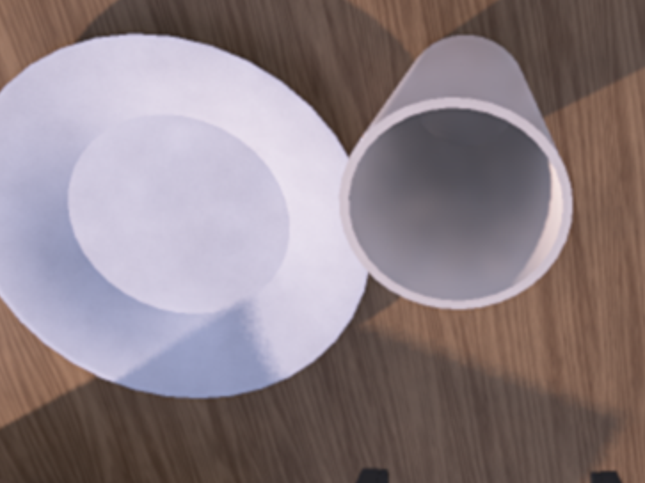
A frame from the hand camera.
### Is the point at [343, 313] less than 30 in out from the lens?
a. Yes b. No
a. Yes

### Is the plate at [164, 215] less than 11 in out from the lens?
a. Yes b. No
b. No

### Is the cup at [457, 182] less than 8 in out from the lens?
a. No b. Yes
a. No

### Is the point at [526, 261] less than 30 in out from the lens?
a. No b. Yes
b. Yes

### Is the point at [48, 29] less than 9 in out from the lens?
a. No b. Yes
a. No

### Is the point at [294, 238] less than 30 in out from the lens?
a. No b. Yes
b. Yes

